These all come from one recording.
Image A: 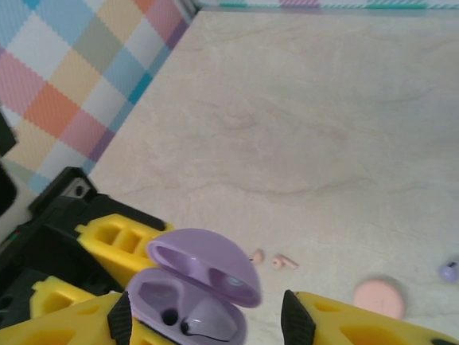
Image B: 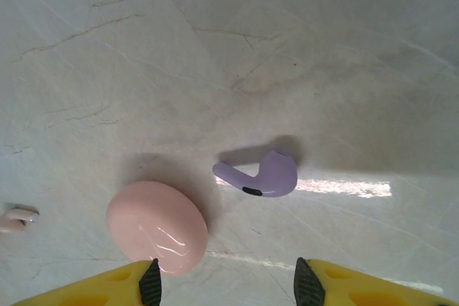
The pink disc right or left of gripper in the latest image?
left
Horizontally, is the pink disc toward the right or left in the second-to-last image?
right
